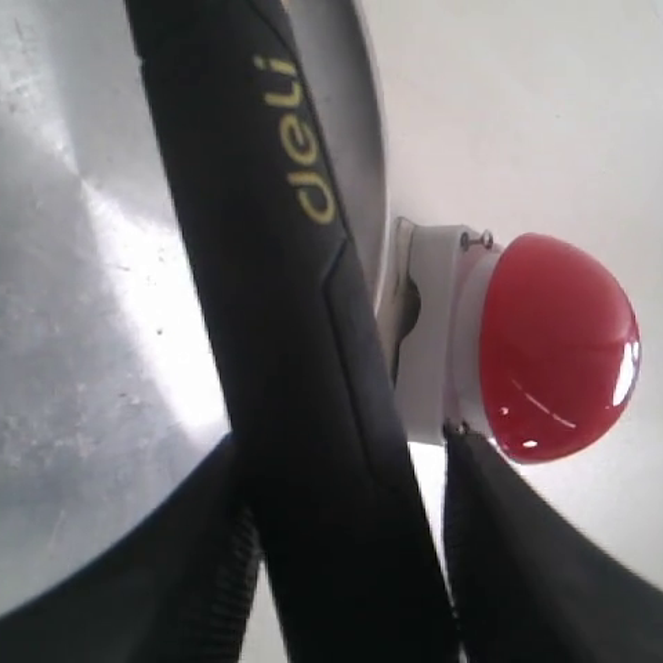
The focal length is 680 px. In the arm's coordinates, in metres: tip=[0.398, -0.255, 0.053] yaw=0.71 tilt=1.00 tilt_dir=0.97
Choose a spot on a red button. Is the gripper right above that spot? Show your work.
Red button: pixel (557, 346)
Where the gripper would land: (120, 417)
Gap right in the picture ≈ 0.135 m
Gap up in the picture ≈ 0.002 m
Picture right, in the arm's axes = (cos(yaw), sin(yaw)) = (cos(0.71), sin(0.71)) = (0.758, 0.652)
Picture up, in the arm's axes = (-sin(yaw), cos(yaw)) = (-0.652, 0.758)
Move = gap right × picture right + gap up × picture up = 0.135 × (0.758, 0.652) + 0.002 × (-0.652, 0.758) = (0.101, 0.090) m
Goal = tip + move = (0.398, -0.255) + (0.101, 0.090) = (0.499, -0.165) m
Length of the move = √(0.101² + 0.090²) = 0.135 m
Lined up (within 0.02 m)? 0.135 ≥ 0.02, so no
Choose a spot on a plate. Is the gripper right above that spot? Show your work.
Plate: pixel (39, 346)
Where the gripper would land: (120, 417)
Gap right in the picture ≈ -0.017 m
Gap up in the picture ≈ 0.020 m
Picture right, in the arm's axes = (cos(yaw), sin(yaw)) = (cos(0.71), sin(0.71)) = (0.758, 0.652)
Picture up, in the arm's axes = (-sin(yaw), cos(yaw)) = (-0.652, 0.758)
Move = gap right × picture right + gap up × picture up = -0.017 × (0.758, 0.652) + 0.020 × (-0.652, 0.758) = (-0.026, 0.004) m
Goal = tip + move = (0.398, -0.255) + (-0.026, 0.004) = (0.372, -0.251) m
Length of the move = √((-0.026)² + 0.004²) = 0.026 m
Lined up (within 0.02 m)? 0.026 ≥ 0.02, so no
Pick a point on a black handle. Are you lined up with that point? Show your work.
Black handle: pixel (285, 275)
Where the gripper would land: (120, 417)
Gap right in the picture ≈ -0.026 m (as if seen from straight overhead; perspective puts the point's pixel right of the landing spot)
Gap up in the picture ≈ 0.039 m
Picture right, in the arm's axes = (cos(yaw), sin(yaw)) = (cos(0.71), sin(0.71)) = (0.758, 0.652)
Picture up, in the arm's axes = (-sin(yaw), cos(yaw)) = (-0.652, 0.758)
Move = gap right × picture right + gap up × picture up = -0.026 × (0.758, 0.652) + 0.039 × (-0.652, 0.758) = (-0.045, 0.013) m
Goal = tip + move = (0.398, -0.255) + (-0.045, 0.013) = (0.353, -0.242) m
Length of the move = √((-0.045)² + 0.013²) = 0.047 m
Lined up (within 0.02 m)? 0.047 ≥ 0.02, so no
